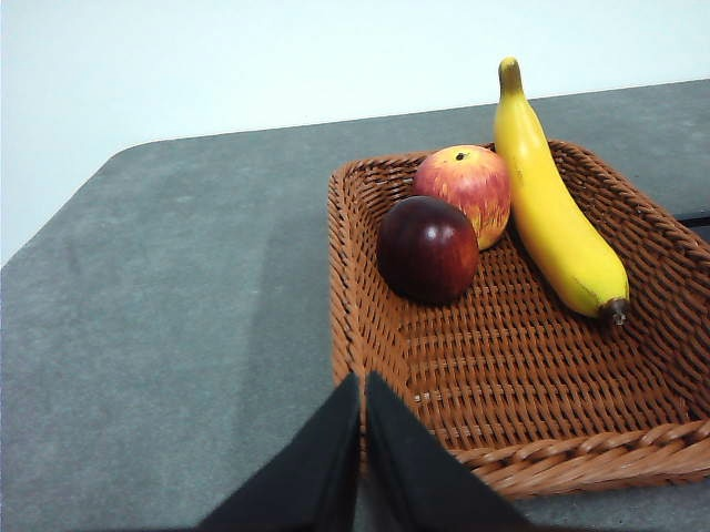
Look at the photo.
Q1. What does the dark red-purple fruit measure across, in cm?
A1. 6.2cm.

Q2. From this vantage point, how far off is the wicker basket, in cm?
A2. 25.1cm.

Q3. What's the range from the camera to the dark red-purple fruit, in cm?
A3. 29.3cm.

